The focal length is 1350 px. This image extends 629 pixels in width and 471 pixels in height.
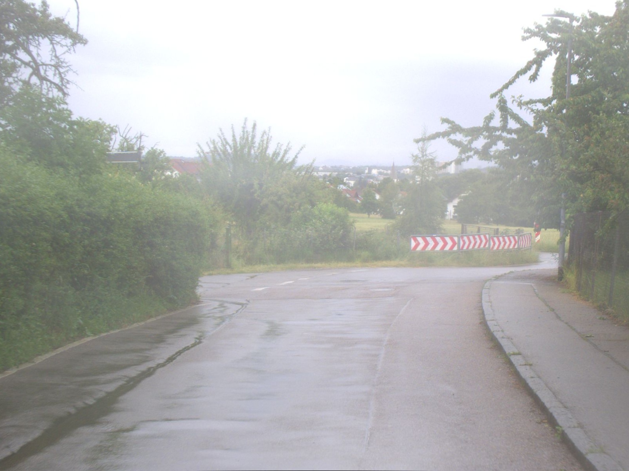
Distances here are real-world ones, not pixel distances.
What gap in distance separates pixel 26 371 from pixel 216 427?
3.27 m

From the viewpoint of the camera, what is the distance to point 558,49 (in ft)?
108

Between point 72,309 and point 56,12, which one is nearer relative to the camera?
point 72,309

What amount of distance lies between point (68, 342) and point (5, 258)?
2.86 m

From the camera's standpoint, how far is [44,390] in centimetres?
1112

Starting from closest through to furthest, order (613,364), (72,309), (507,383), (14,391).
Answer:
(14,391) < (507,383) < (613,364) < (72,309)

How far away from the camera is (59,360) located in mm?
13196

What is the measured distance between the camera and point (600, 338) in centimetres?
1570

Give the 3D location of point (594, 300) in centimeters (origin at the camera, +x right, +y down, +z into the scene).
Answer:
(479, 110, 2309)

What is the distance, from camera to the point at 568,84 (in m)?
32.0

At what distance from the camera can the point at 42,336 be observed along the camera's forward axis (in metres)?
13.5

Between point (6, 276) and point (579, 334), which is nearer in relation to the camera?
point (6, 276)

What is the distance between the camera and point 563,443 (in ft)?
29.5

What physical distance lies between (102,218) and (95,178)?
1.95ft

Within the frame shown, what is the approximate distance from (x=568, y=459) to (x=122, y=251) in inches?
376

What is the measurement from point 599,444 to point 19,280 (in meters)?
6.48

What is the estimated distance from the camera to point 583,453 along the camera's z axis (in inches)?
325

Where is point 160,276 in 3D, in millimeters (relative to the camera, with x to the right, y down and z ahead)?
(-2351, 619, 20573)

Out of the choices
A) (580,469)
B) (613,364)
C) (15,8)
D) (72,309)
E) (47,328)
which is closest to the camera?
(580,469)

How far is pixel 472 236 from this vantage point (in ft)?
172

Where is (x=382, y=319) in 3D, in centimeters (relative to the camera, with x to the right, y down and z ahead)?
(103, 126, 2027)

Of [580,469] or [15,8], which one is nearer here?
[580,469]

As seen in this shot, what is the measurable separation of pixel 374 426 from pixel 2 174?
372cm
